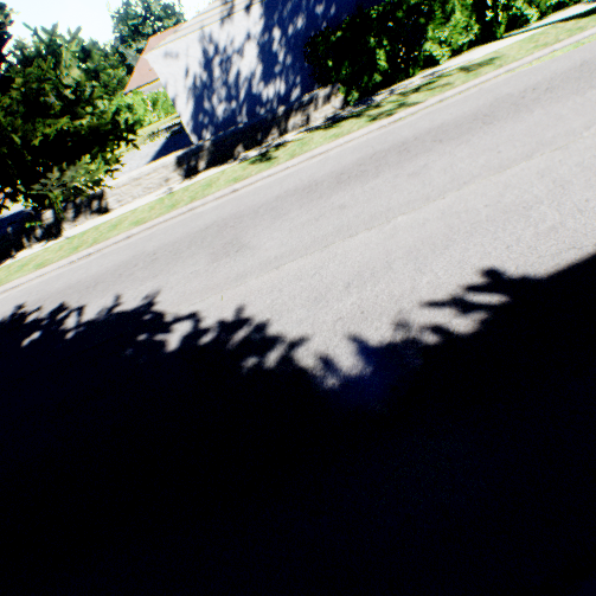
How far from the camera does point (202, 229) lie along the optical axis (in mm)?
7713

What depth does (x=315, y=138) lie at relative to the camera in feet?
31.6

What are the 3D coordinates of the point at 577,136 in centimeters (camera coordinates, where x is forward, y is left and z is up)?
(496, -383, 220)

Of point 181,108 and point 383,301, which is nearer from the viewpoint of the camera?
point 383,301

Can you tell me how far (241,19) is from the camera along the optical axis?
12390 millimetres

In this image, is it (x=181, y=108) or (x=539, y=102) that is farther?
(x=181, y=108)

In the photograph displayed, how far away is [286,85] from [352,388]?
13504 mm

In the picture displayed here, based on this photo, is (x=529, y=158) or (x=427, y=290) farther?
(x=529, y=158)

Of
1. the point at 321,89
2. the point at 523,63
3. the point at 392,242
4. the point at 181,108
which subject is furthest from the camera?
the point at 181,108

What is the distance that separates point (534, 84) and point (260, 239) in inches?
246

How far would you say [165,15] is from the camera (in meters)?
55.5

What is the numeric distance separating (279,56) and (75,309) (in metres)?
11.2

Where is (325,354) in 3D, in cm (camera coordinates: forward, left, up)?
(360, -27, -54)

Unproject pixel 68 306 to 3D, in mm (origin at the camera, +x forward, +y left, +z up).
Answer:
(7093, 4169, -149)

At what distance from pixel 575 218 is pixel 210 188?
7.89 meters

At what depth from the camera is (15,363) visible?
6021 mm

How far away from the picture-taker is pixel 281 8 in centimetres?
1238

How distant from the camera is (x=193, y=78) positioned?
43.0 ft

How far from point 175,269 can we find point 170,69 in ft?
32.6

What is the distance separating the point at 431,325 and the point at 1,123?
1137 centimetres

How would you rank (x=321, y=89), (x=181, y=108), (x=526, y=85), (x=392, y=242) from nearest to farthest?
(x=392, y=242)
(x=526, y=85)
(x=321, y=89)
(x=181, y=108)

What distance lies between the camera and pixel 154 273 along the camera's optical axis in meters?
6.80

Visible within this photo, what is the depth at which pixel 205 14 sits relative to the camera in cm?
1220
